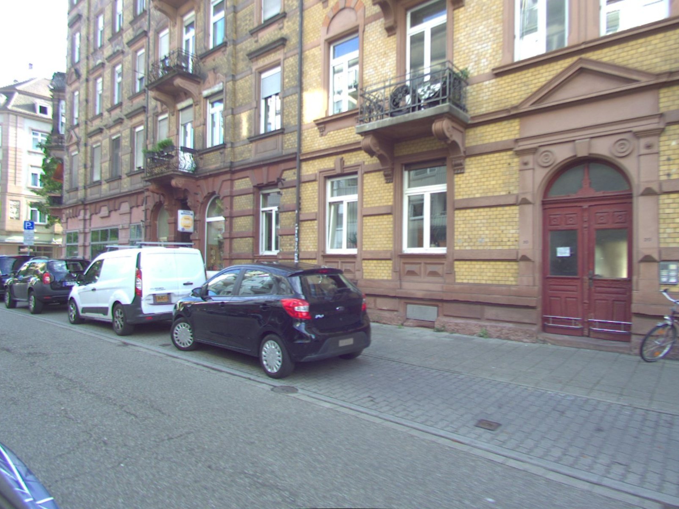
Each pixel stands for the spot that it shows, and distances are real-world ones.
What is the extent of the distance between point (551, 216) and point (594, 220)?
28.9 inches

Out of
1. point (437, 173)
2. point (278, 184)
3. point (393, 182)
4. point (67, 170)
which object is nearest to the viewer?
point (393, 182)

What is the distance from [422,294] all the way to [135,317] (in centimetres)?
596

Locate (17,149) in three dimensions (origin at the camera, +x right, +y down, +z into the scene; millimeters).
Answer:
(-31127, -9933, 41449)

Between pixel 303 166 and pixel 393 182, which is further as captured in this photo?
pixel 303 166

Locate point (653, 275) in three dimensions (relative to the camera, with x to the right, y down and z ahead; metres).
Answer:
(5.06, 0.33, 6.75)

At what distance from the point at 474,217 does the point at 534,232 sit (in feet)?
4.07

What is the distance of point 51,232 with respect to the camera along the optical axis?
143 ft

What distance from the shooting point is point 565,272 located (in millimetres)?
8914

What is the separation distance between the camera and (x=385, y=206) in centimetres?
1022

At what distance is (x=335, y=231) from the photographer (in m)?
12.1

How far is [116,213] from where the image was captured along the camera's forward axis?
20522 mm

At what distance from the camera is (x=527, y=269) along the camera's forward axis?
26.2 feet

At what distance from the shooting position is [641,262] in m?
6.90

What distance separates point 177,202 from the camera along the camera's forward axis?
1667 centimetres

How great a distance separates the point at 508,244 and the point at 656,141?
9.35 ft

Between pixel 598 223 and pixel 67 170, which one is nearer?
pixel 598 223

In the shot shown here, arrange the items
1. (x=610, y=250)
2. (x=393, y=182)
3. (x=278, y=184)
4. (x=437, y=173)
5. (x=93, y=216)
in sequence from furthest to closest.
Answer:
(x=93, y=216) > (x=278, y=184) > (x=437, y=173) > (x=393, y=182) > (x=610, y=250)

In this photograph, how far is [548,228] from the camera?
8052mm

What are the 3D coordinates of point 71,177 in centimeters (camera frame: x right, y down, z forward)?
(-1535, -431, 2444)

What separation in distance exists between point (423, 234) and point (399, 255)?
1121mm

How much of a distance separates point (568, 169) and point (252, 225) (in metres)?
9.14

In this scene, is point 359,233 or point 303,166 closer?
point 359,233
